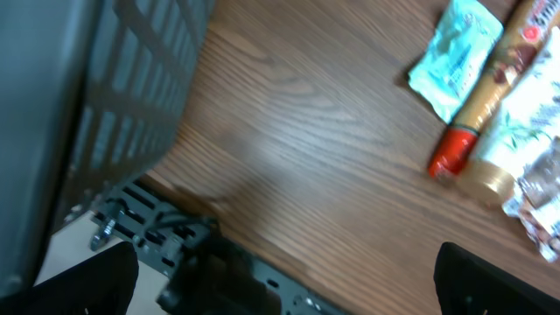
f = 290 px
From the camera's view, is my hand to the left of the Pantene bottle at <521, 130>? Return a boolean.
True
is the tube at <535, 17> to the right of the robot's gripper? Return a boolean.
True
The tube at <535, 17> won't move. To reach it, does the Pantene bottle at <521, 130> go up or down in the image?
Up.
